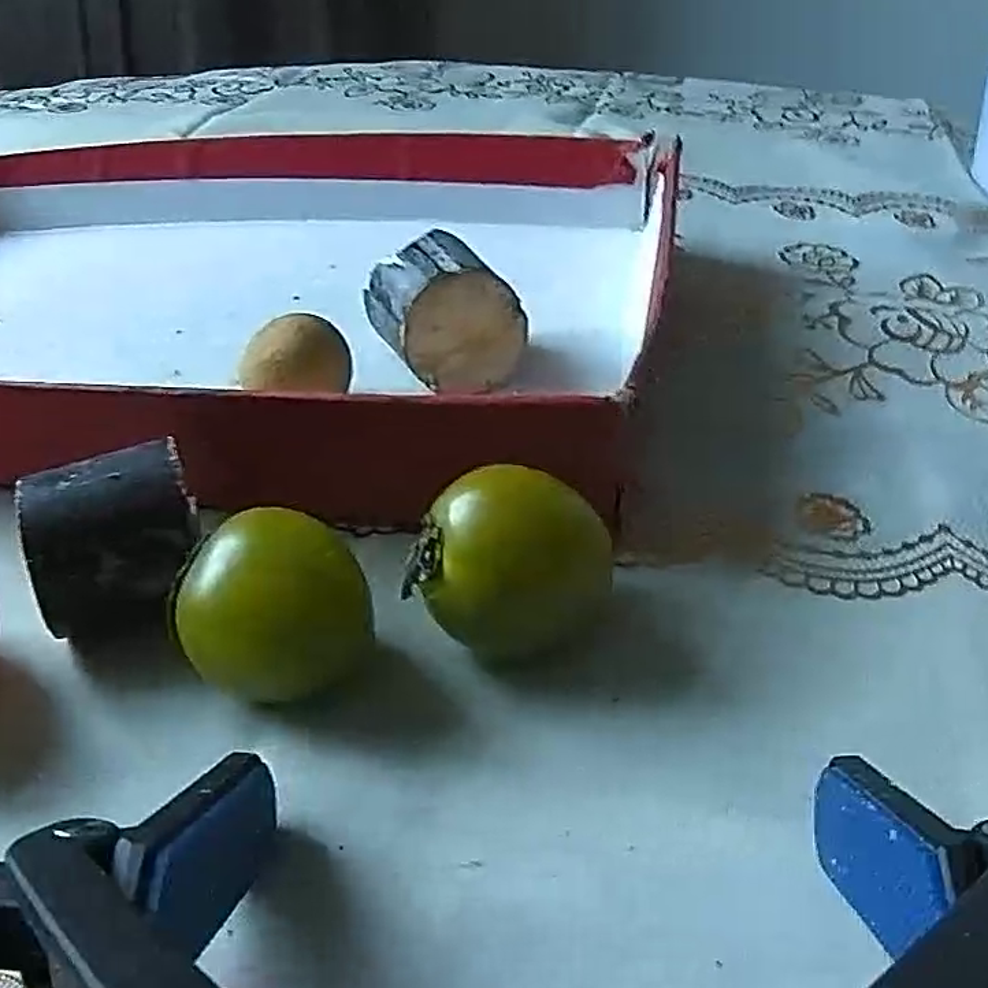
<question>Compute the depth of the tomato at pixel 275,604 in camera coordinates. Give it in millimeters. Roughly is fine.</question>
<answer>167</answer>
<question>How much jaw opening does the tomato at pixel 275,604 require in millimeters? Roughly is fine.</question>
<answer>35</answer>
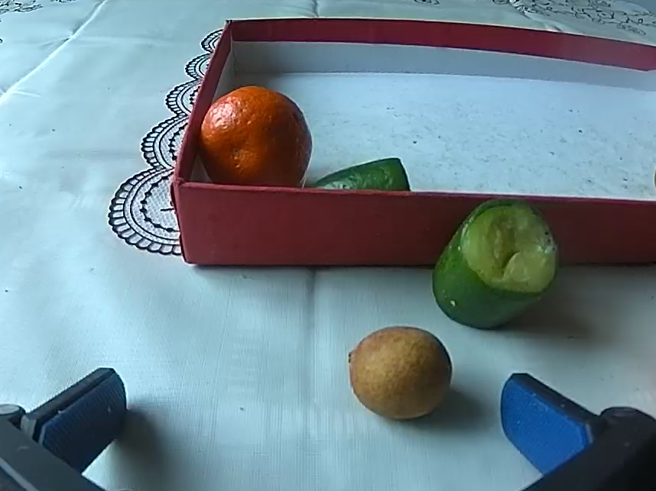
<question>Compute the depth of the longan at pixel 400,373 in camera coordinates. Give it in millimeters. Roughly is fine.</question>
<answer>139</answer>
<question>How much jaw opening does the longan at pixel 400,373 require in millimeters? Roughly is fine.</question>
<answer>27</answer>
